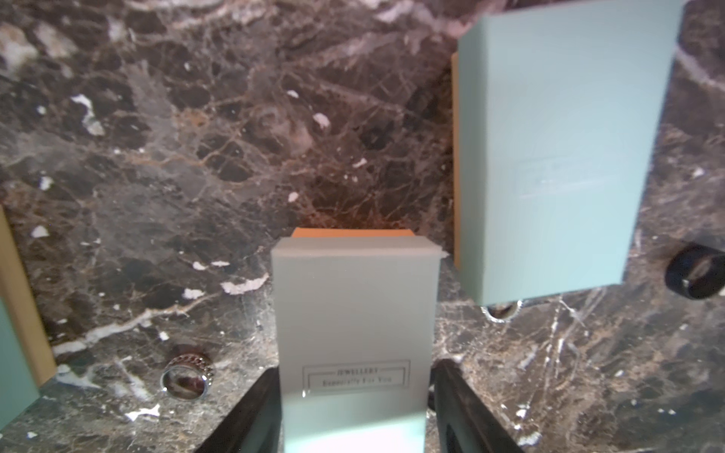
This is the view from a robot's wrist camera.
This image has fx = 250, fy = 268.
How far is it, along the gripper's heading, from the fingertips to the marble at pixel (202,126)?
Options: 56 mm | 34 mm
34 mm
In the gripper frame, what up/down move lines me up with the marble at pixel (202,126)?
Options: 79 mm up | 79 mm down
79 mm up
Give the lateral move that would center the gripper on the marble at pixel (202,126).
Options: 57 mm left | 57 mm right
57 mm left
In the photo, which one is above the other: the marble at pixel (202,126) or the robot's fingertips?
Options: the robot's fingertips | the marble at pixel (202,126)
the marble at pixel (202,126)
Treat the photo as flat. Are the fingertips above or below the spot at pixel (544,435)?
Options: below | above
above
